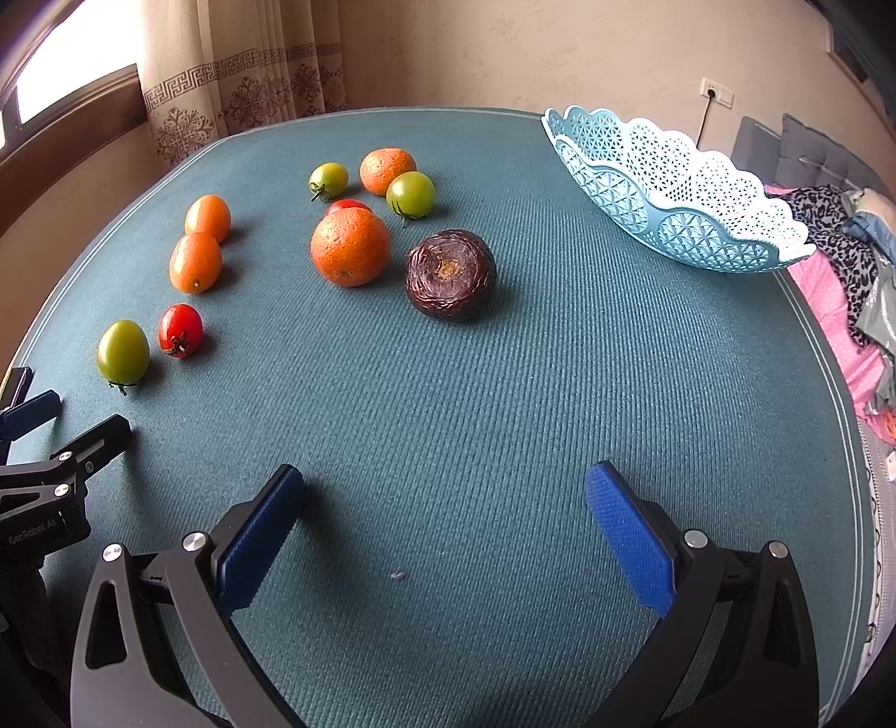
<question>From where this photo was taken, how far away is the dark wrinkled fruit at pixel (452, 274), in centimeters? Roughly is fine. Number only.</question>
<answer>14</answer>
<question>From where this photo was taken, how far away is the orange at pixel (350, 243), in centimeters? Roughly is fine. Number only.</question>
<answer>14</answer>
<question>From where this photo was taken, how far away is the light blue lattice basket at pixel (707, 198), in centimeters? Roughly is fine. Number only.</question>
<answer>21</answer>
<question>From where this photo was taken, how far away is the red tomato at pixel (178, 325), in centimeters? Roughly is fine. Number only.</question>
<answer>13</answer>
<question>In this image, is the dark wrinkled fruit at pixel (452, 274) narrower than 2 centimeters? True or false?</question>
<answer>False.</answer>
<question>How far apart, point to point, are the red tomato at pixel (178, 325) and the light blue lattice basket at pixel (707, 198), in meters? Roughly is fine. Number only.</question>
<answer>0.40</answer>
